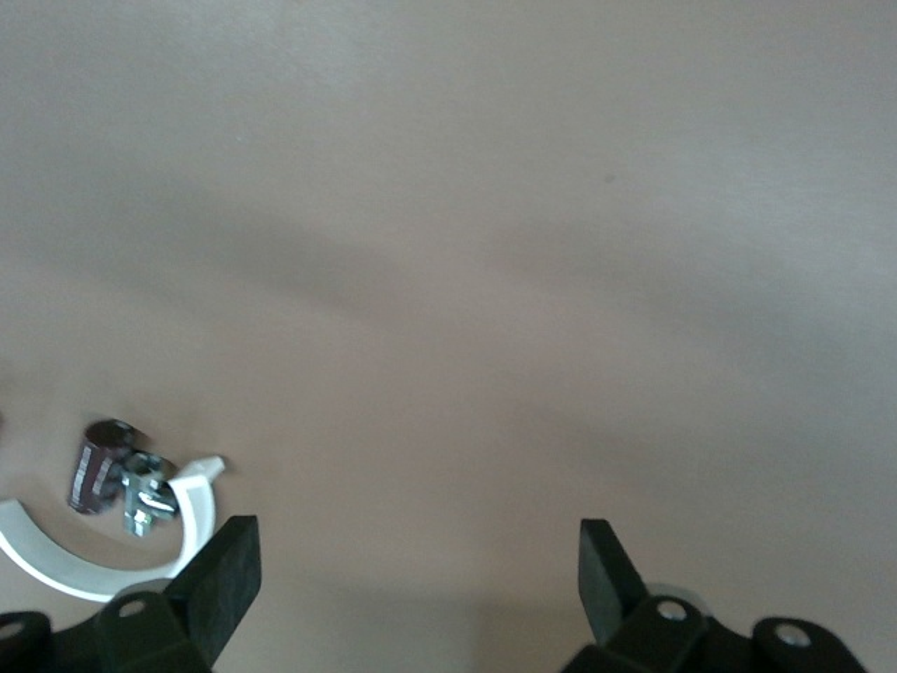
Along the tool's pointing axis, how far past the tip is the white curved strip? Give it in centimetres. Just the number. 22.7
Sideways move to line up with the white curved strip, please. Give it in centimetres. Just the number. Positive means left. 26.2
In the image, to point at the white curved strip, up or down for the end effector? down
